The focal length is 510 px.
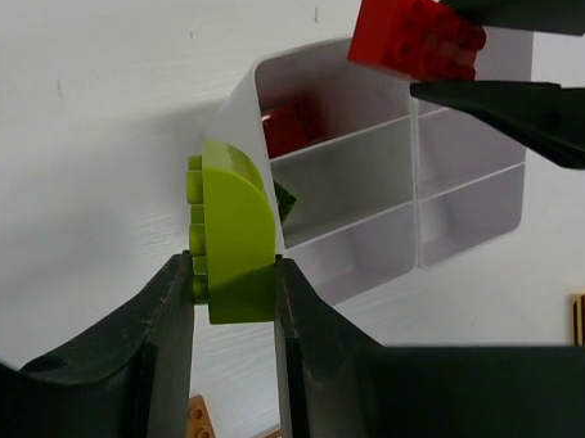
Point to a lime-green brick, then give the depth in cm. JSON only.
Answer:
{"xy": [234, 235], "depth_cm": 14.2}

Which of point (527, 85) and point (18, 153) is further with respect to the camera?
point (18, 153)

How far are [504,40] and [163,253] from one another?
0.270m

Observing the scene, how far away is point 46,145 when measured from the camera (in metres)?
0.323

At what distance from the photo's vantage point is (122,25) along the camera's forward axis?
1.136ft

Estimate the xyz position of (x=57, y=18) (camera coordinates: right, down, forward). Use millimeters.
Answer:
(-162, -138, 330)

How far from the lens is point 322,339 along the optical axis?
3.35 inches

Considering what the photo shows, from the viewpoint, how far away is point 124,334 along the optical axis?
8.6cm

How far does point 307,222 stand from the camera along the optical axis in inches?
15.26

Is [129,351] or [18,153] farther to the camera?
[18,153]

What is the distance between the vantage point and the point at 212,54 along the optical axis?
0.370 metres

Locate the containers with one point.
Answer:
[349, 147]

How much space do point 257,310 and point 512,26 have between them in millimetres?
170

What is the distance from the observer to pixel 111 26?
343 millimetres

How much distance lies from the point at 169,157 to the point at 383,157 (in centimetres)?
14.9

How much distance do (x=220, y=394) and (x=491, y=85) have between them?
0.890ft

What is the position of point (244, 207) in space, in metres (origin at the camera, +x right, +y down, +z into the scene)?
(-0.013, -0.003, 0.140)

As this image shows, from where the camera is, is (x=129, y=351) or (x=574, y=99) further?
(x=574, y=99)

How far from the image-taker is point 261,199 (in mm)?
140
